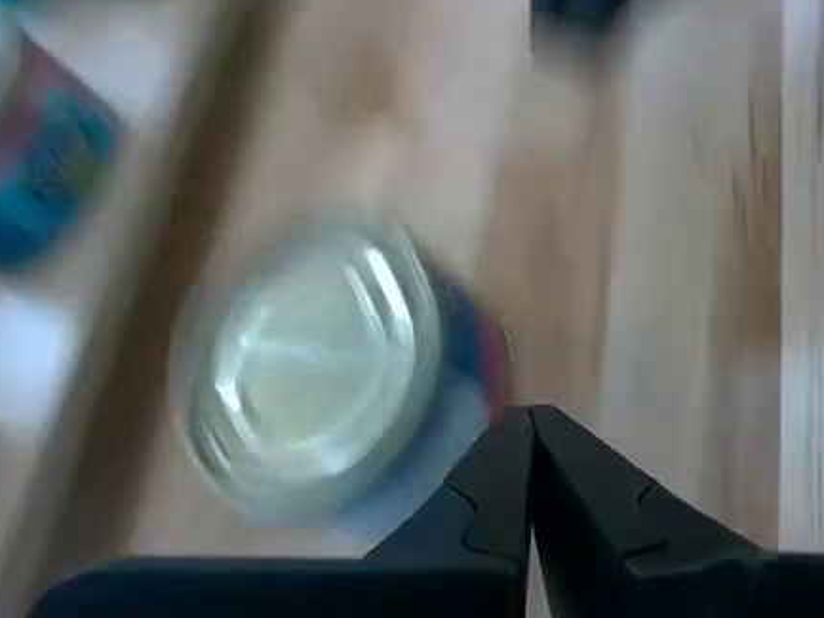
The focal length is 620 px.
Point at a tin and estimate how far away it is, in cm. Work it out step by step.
Position in the image: (341, 364)
Edge pixels: (217, 489), (440, 271)
Size in pixels = sqrt((440 - 217)^2 + (489 - 271)^2) = 312 px
True size ≈ 7.3 cm
Depth = focal length * true size / size in pixels = 620 * 7.3 / 312 = 14.5 cm
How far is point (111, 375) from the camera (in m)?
0.242
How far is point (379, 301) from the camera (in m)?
0.146
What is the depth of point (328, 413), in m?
0.141
